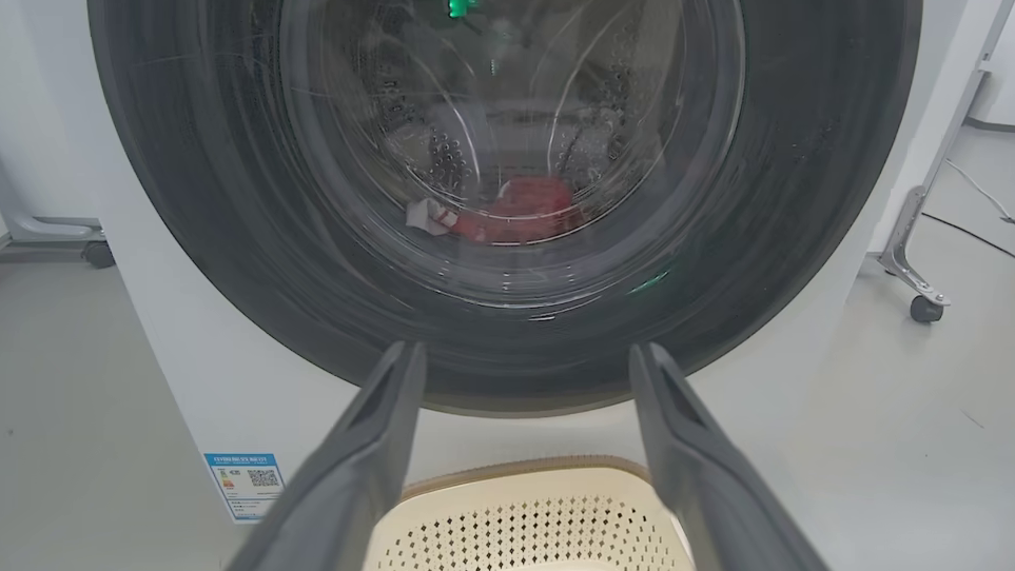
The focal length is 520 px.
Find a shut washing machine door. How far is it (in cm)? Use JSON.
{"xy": [177, 165], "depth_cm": 28.8}
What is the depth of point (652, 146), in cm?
38.6
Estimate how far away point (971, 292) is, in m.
1.116
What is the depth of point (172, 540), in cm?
53.3
